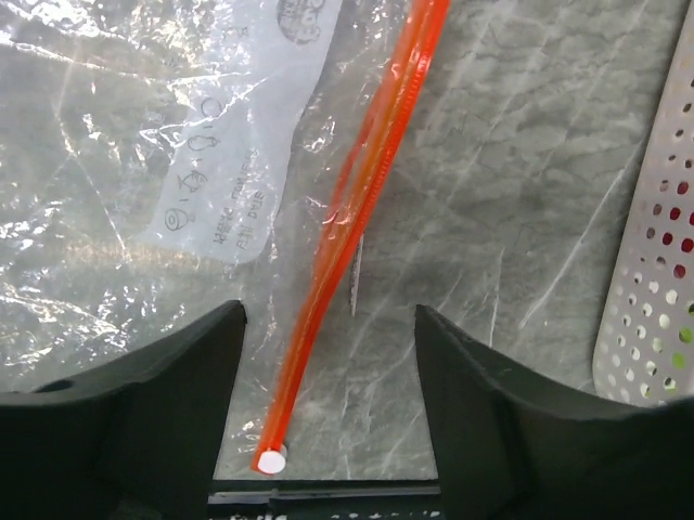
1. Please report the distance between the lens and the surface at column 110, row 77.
about 18.2 cm
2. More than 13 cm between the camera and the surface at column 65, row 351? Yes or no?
yes
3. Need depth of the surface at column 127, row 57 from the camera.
about 18.1 cm
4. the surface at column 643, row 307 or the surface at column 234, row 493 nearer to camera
the surface at column 643, row 307
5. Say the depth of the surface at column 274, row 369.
about 22.8 cm
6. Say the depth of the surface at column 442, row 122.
about 20.5 cm
